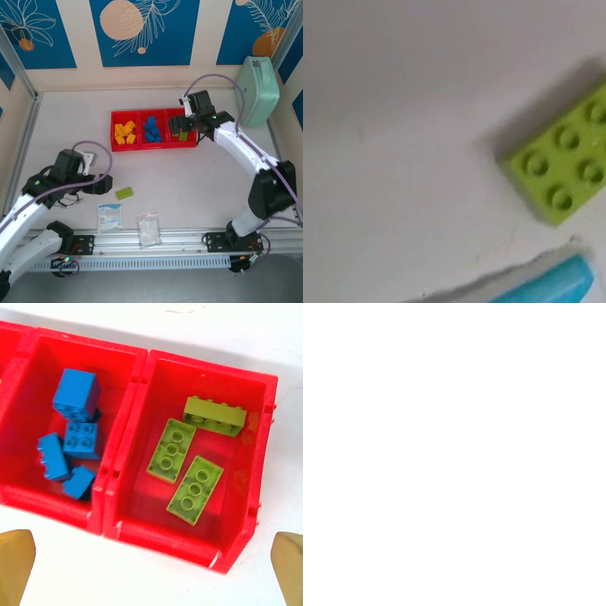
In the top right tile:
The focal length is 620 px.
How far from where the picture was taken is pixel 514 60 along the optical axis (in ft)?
0.82

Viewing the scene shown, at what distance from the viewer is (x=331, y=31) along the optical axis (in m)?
0.24

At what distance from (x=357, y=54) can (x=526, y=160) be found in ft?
0.25

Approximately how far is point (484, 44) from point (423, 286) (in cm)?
9.7

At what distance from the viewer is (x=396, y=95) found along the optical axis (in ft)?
0.79

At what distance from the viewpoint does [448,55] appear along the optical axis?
0.804 ft

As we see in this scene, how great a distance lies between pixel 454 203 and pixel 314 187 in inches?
2.09

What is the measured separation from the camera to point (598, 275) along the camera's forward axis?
25.3cm

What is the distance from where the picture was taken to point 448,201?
24.6cm

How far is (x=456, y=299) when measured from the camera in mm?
247

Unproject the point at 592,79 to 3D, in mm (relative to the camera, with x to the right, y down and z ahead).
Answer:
(59, -31, 257)

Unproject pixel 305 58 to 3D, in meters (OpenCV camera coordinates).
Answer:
(-0.056, -0.035, 0.235)

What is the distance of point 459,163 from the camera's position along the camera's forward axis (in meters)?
0.25

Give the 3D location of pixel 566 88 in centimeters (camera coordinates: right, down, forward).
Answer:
(4.7, -2.6, 25.5)

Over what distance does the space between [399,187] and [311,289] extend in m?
0.05

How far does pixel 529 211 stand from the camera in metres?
0.25
